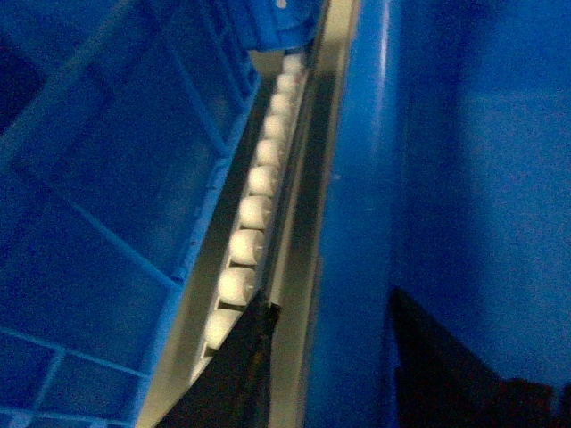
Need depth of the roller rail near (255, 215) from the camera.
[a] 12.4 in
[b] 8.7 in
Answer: [a] 12.4 in
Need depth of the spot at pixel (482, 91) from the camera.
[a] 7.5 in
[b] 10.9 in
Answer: [b] 10.9 in
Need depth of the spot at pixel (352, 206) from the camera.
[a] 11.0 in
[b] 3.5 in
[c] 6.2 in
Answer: [b] 3.5 in
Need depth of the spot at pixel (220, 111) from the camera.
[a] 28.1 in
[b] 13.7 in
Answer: [b] 13.7 in
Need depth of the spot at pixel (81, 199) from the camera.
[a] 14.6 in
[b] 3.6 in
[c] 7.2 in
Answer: [c] 7.2 in
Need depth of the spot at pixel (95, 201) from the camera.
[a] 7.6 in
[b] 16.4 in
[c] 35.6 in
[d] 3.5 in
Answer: [a] 7.6 in
